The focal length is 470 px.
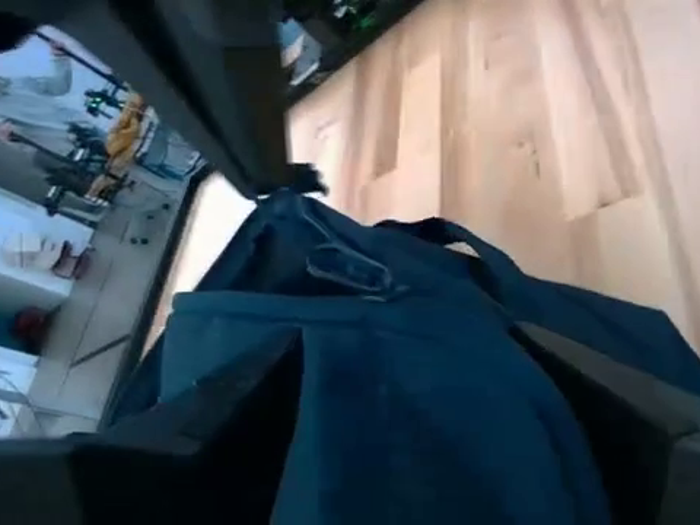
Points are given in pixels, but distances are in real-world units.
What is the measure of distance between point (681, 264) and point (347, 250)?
167 millimetres

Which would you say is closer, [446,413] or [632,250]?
[446,413]

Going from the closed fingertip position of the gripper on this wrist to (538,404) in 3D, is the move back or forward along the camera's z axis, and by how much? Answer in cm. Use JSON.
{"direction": "back", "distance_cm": 2.2}

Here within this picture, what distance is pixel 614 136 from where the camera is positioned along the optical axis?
257 mm

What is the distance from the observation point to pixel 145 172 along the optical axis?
338.3cm

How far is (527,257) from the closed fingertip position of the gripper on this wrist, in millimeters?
181

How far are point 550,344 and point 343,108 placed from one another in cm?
48.1

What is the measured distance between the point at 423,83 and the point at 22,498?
0.44m

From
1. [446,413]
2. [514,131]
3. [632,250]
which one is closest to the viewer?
[446,413]

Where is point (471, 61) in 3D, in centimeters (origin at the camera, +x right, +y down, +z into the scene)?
(10.1, -16.6, 38.9)

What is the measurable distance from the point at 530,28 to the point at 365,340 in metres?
0.34

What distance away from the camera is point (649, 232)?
0.721ft

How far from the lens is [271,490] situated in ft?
0.27

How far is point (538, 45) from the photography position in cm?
33.6

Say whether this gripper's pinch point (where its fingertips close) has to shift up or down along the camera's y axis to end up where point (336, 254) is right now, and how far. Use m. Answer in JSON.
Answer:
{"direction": "up", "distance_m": 0.022}

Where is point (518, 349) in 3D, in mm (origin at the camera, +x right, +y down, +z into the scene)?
(35, 18, 96)

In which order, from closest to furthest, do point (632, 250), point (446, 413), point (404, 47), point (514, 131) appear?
point (446, 413)
point (632, 250)
point (514, 131)
point (404, 47)

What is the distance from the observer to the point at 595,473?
72 mm

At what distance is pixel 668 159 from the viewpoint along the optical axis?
228 millimetres

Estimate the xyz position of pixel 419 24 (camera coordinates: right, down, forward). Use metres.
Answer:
(0.072, -0.246, 0.484)

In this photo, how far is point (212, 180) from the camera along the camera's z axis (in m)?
0.77

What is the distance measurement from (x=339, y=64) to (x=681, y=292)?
19.24 inches

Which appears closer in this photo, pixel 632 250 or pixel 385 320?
pixel 385 320

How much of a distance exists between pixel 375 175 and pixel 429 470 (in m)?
0.35

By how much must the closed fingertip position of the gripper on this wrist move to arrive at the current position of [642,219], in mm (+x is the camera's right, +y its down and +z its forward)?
(130, -41, 117)

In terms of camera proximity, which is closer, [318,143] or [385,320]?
[385,320]

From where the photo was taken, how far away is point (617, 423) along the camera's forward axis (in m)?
0.07
